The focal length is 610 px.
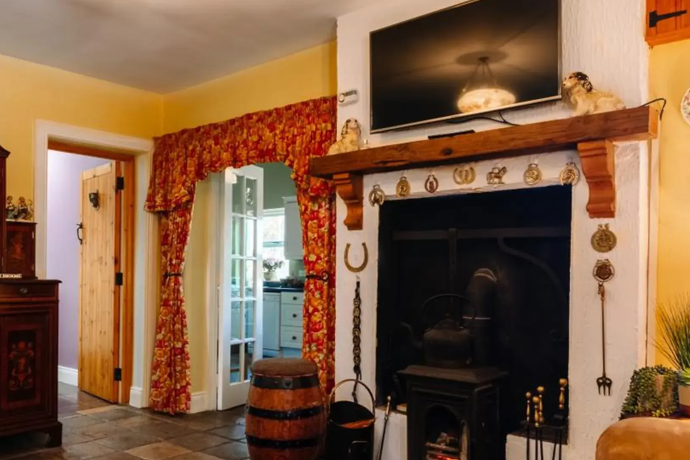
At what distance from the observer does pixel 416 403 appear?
2.86 m

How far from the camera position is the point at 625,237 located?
2.66 m

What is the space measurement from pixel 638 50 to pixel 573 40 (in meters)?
0.26

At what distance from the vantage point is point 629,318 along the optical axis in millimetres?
2617

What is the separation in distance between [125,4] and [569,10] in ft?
7.14

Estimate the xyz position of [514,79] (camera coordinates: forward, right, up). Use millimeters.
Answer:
(2953, 735, 663)

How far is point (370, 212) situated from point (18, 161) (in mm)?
2465

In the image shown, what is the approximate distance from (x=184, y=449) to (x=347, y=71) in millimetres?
2446

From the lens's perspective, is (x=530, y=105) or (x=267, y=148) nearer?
(x=530, y=105)

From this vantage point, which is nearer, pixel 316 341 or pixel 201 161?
pixel 316 341

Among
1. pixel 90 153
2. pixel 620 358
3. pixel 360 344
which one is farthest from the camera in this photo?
pixel 90 153

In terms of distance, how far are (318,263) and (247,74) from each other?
5.16ft

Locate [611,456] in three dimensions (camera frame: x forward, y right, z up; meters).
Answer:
(1.96, 0.81, -0.71)

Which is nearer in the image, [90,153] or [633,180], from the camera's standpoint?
[633,180]

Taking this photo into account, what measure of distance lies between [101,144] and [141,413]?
6.90 feet

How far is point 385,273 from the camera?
10.9 ft

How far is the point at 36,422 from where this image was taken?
3480mm

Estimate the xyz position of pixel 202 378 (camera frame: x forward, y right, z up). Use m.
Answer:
(4.68, -1.16, -1.19)

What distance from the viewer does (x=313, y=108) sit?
385 centimetres

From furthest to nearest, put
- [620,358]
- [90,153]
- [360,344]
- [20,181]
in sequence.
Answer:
[90,153] > [20,181] > [360,344] > [620,358]

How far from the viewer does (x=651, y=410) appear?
2.37 m

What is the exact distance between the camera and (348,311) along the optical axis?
11.2 ft

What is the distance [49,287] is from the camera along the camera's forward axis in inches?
143
